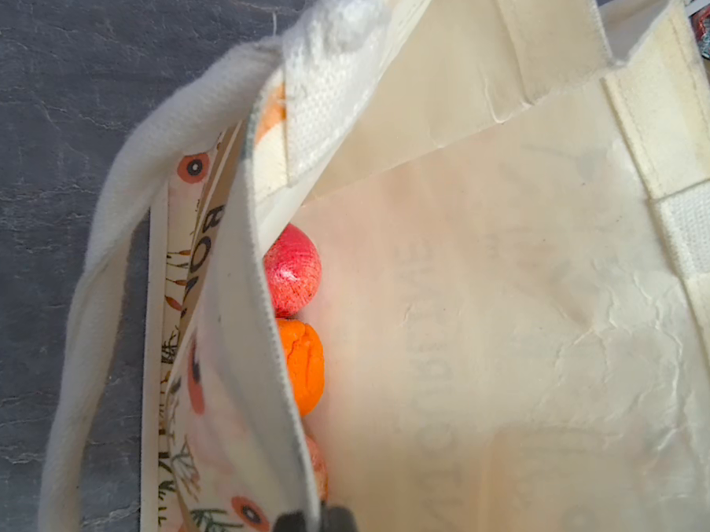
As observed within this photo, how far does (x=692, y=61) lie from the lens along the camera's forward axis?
21.1 cm

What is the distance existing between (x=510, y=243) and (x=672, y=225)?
78mm

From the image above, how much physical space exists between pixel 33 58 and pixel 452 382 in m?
0.345

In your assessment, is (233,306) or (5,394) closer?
(233,306)

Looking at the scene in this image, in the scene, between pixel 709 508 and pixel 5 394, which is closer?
pixel 709 508

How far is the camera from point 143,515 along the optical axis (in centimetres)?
30.5

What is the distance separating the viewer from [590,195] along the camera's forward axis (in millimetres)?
260

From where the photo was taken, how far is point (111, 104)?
14.32 inches

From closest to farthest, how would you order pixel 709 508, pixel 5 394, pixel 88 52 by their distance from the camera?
pixel 709 508 → pixel 5 394 → pixel 88 52

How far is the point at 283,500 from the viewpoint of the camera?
9.8 cm

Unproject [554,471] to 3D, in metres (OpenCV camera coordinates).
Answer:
(0.104, 0.101, 0.298)

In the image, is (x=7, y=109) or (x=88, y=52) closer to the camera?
(x=7, y=109)

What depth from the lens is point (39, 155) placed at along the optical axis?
1.070ft

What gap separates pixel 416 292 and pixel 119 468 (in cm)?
20.6

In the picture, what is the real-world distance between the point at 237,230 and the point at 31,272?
273mm

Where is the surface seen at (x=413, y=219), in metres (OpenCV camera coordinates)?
(0.035, -0.028, 0.337)

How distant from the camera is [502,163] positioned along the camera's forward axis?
0.928ft

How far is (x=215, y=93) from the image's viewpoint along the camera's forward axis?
0.355 feet

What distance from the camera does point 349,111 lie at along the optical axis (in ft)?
0.399

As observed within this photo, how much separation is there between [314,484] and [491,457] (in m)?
0.250

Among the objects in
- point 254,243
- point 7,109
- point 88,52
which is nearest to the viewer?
point 254,243

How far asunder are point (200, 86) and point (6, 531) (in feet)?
0.903

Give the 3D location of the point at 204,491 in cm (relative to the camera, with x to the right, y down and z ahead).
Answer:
(-4.0, 5.5, 13.7)
